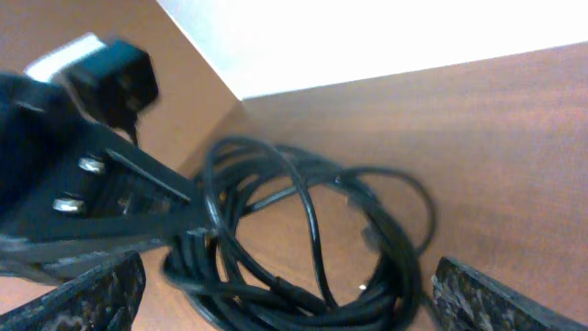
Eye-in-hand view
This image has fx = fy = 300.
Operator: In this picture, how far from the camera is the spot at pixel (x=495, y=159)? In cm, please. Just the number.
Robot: 30.8
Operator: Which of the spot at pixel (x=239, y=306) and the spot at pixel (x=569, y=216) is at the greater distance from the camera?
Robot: spot at pixel (x=569, y=216)
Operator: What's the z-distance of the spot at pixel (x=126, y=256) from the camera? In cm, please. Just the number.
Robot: 8.9
